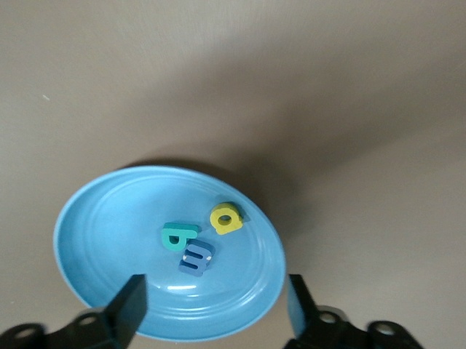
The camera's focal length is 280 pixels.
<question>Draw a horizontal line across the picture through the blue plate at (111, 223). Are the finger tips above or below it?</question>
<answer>Below</answer>
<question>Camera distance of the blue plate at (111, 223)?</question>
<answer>24.7 centimeters</answer>
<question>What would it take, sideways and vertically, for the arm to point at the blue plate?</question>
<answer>Left by 9.9 centimeters / up by 1.4 centimeters</answer>
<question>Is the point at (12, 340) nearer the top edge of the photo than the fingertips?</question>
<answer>No</answer>
